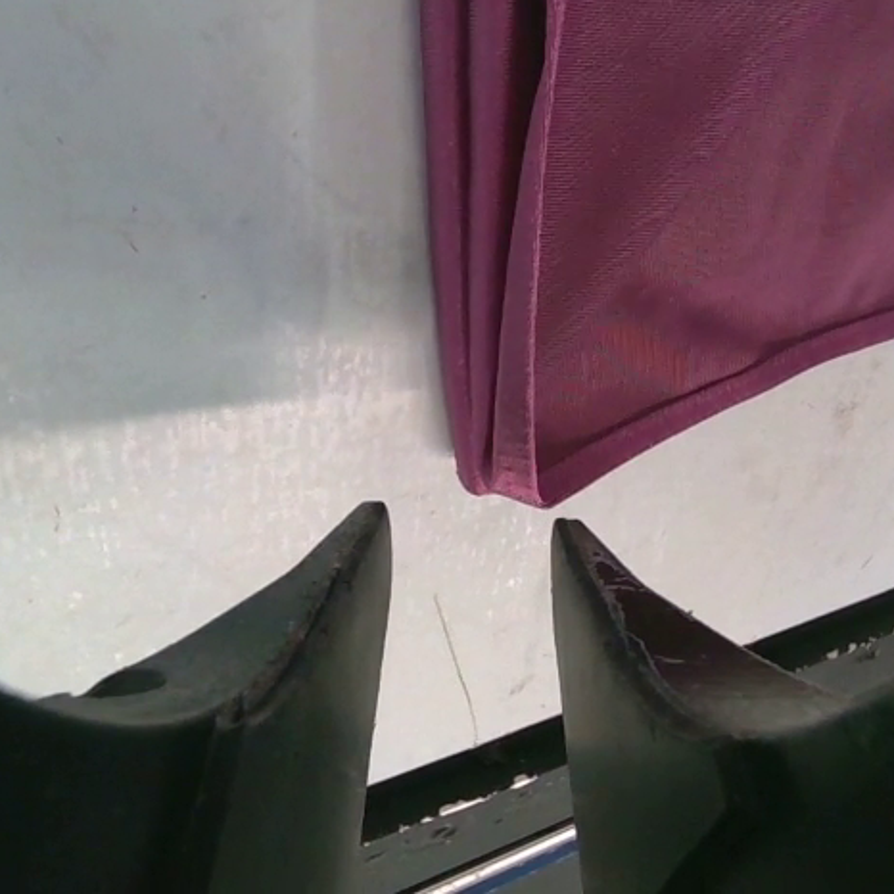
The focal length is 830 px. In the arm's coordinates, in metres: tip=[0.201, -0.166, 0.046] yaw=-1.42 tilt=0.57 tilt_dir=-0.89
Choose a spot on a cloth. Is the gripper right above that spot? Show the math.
Cloth: pixel (772, 165)
Spot straight below the gripper: (377, 427)
Error right in the picture ≈ 0.101 m
Error up in the picture ≈ 0.042 m
Picture right, in the arm's axes = (cos(yaw), sin(yaw)) = (cos(-1.42), sin(-1.42)) = (0.150, -0.989)
Picture up, in the arm's axes = (-sin(yaw), cos(yaw)) = (0.989, 0.150)
Move = error right × picture right + error up × picture up = 0.101 × (0.150, -0.989) + 0.042 × (0.989, 0.150) = (0.057, -0.094) m
New position = tip + move = (0.201, -0.166) + (0.057, -0.094) = (0.258, -0.260) m
Distance to move = √(0.057² + (-0.094)²) = 0.110 m
Lined up (within 0.02 m)? 0.110 ≥ 0.02, so no
